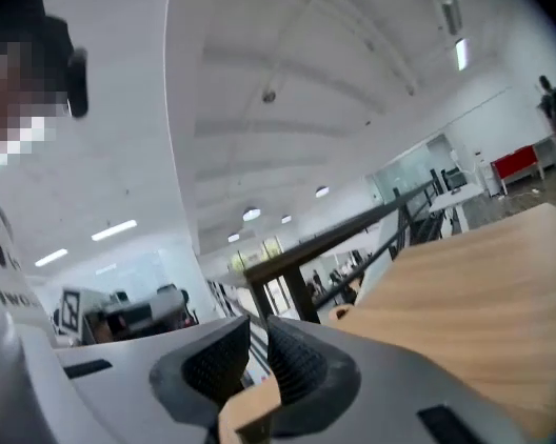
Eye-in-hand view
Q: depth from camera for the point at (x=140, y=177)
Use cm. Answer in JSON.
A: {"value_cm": 300.8}
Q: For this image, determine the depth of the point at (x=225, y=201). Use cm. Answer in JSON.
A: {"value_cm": 567.8}
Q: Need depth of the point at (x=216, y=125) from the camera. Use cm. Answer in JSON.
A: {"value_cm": 290.5}
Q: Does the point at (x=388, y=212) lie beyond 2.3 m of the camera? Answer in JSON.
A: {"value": false}
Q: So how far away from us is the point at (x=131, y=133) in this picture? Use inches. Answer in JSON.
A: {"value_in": 77.0}
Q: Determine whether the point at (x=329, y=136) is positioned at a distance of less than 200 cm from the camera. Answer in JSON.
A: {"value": false}
